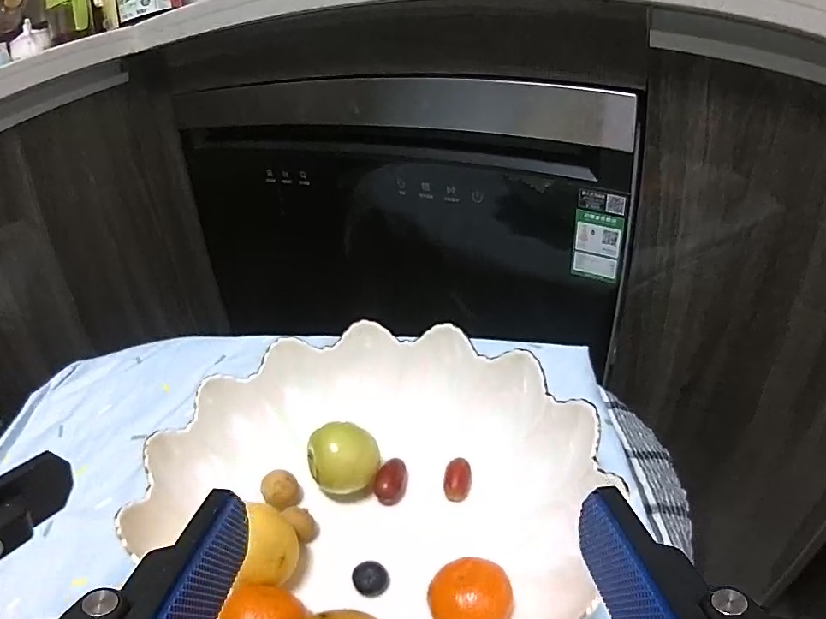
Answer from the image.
Q1. If the checked towel at (649, 472) were pushed to the left in the image, would it end up nearer the photo's centre?
A1. yes

Q2. Starting a slow upward pan at the bottom of the picture, which would a viewer see before the other: the blueberry at (370, 578) or the green apple at (343, 458)?
A2. the blueberry

Q3. Want the checked towel at (649, 472) closer to the image centre? Push it from which side, right or left?
A3. right

